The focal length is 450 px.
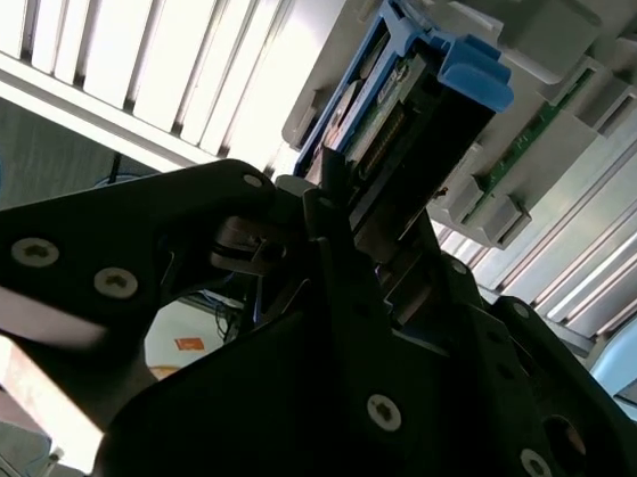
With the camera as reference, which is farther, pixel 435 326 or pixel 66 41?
pixel 66 41

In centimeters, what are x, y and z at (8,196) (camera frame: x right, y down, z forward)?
(-96.3, -13.1, 141.1)

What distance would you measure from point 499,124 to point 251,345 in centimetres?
30.4

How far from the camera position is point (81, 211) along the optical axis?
0.266 feet

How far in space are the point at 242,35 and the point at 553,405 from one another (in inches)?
11.84

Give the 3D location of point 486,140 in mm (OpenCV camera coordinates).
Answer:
(125, -73, 331)

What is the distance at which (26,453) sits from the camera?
2075mm

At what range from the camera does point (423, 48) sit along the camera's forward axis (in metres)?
0.139

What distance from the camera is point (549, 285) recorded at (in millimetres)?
409

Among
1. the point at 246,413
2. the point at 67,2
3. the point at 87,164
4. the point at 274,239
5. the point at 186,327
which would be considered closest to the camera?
the point at 246,413

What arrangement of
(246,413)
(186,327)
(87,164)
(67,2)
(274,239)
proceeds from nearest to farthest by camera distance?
(246,413)
(274,239)
(67,2)
(87,164)
(186,327)

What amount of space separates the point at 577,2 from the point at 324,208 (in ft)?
0.444

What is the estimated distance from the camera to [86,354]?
0.068 m

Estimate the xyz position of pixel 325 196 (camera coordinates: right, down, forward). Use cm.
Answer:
(0.2, -1.1, 12.2)

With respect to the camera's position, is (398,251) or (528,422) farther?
(398,251)

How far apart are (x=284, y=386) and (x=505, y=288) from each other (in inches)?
15.19

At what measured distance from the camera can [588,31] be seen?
0.548 feet

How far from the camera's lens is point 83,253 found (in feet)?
0.240

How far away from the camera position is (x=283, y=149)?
36.1cm

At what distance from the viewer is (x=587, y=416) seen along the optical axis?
0.095m

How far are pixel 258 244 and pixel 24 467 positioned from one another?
263.1 centimetres

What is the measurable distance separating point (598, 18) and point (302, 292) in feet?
0.529

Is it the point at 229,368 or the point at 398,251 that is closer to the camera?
the point at 229,368
